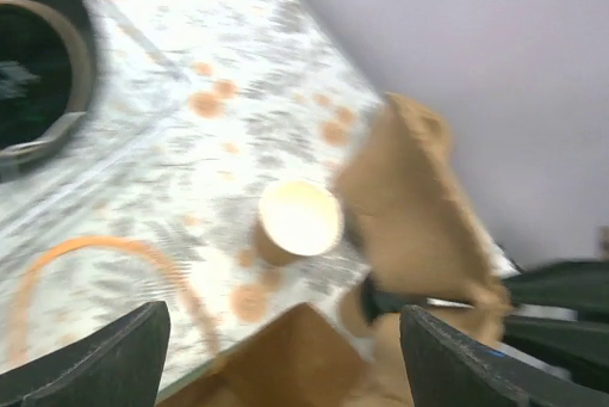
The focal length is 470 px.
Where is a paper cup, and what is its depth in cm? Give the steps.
Location: (300, 221)
Endpoints: (297, 180), (297, 259)
Apparent size = 259 - 180 = 79 px
Real size ≈ 8.9 cm
Distance from the camera = focal length · real size / apparent size = 470 · 8.9 / 79 = 52.9 cm
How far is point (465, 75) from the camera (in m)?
0.642
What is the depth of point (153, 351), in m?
0.134
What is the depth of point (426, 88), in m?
0.695
